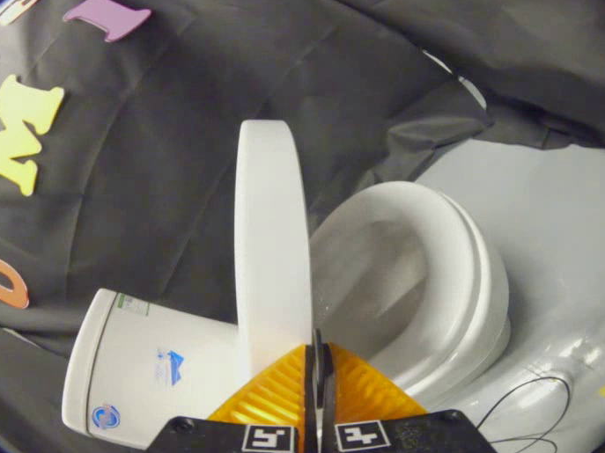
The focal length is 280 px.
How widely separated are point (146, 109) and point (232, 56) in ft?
1.018

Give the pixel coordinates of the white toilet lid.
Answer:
(272, 247)

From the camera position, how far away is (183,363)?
420 mm

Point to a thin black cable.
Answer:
(568, 398)

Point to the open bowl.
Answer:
(393, 276)

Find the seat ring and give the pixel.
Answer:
(470,290)

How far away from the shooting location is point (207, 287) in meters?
1.073

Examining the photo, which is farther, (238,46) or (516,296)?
(238,46)

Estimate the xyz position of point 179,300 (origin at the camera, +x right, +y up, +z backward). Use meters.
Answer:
(-0.508, -0.343, -1.049)

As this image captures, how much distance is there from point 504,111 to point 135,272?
145.4cm

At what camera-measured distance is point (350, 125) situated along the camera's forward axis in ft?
3.072

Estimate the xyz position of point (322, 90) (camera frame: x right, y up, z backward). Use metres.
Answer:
(0.063, 0.517, -0.832)

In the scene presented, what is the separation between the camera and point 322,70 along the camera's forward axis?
0.776 meters

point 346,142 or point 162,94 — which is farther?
point 346,142

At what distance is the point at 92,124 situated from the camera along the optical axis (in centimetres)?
61.4

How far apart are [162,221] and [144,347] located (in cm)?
57.6

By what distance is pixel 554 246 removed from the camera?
0.427m

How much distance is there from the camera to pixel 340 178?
1049 mm

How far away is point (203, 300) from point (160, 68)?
100.6 centimetres

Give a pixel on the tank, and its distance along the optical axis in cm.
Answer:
[142, 371], 35.0 cm

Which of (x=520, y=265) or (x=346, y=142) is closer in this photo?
(x=520, y=265)

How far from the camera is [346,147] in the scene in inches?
38.72
